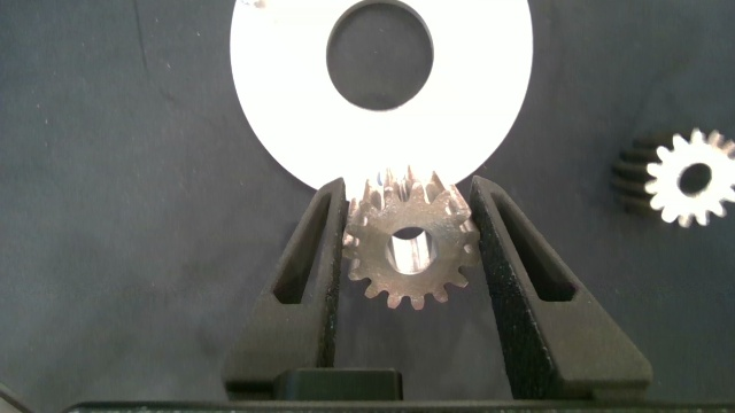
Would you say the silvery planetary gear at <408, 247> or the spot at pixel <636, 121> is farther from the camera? spot at pixel <636, 121>
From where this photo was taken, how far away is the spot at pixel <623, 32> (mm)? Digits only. 172
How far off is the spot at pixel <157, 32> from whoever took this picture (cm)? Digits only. 17.8
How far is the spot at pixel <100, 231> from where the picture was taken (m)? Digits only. 0.199
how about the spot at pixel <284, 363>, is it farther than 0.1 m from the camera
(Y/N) N
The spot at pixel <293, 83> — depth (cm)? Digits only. 17.4
